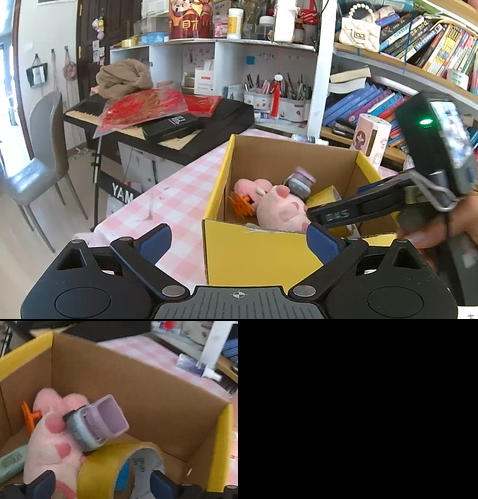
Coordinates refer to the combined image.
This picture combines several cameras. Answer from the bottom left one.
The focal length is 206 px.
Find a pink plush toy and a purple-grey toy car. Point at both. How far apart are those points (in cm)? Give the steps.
Pink plush toy: pixel (54, 451), depth ≈ 17.7 cm
Purple-grey toy car: pixel (95, 424), depth ≈ 18.0 cm
Difference in the image plane ≈ 4.4 cm
Depth difference = 18.0 - 17.7 = 0.3 cm
Distance = √(difference in the image plane² + depth difference²) = √(4.4² + 0.3²) = 4.4 cm
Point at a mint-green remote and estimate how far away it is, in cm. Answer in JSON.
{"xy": [6, 465], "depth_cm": 21.5}
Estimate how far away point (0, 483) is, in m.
0.214
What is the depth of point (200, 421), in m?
0.216
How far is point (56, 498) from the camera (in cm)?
16.6
